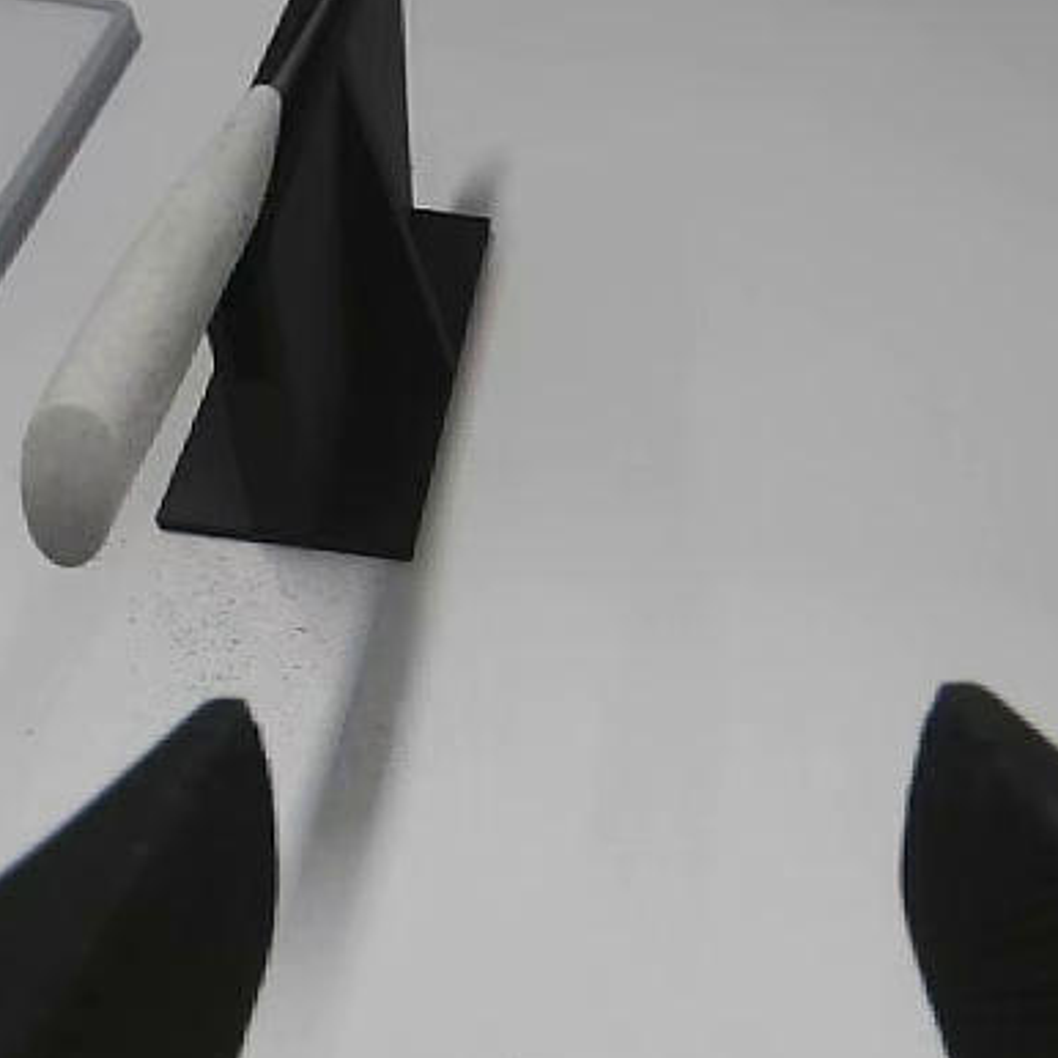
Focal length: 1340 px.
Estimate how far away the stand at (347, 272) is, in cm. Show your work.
Real size ≈ 17.1 cm
Edge pixels: (284, 543), (403, 33)
Size in the image = √((403 − 284)² + (543 − 33)²) = 524 px
Depth = focal length × real size ÷ size in the image = 1340 × 17.1 ÷ 524 = 43.7 cm
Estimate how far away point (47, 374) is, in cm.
44.8
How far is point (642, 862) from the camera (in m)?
0.36
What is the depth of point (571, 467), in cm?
44.3
